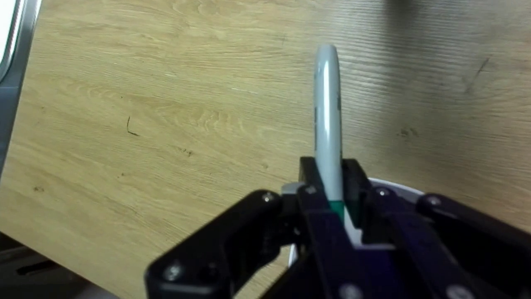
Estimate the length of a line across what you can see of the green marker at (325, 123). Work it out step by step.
Real size ≈ 1.4 cm
Edges: (314, 123), (341, 123)
Apparent size = 341 - 314 = 27 px
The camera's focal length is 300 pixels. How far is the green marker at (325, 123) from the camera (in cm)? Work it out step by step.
Distance from the camera = focal length × real size / apparent size = 300 × 1.4 / 27 = 15.6 cm
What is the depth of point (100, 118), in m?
0.512
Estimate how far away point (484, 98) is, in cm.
33.3
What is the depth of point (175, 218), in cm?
45.8
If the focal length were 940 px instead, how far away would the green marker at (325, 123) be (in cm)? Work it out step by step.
Distance from the camera = focal length × real size / apparent size = 940 × 1.4 / 27 = 48.7 cm
